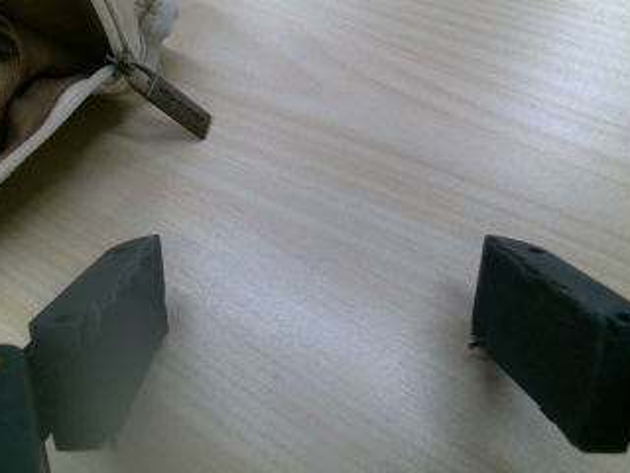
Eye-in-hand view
- So how much further back is pixel (247, 357) than pixel (111, 345), then (mm)? Just the number.
= 40
- So how much further back is pixel (603, 200) than pixel (260, 432), then (mm)? Just the number.
= 38
- So how much further back is pixel (260, 101) than pixel (363, 259), then (mm)? Just the number.
= 27
- How far away does pixel (312, 263) sit from the point where this was shot (mm)? Just the number.
= 117
- distance from pixel (260, 101) to pixel (247, 357) (mm)? Just the number.
= 87
- What is the Euclidean distance between pixel (312, 263) and pixel (603, 200) (mm)? Just the number.
= 90
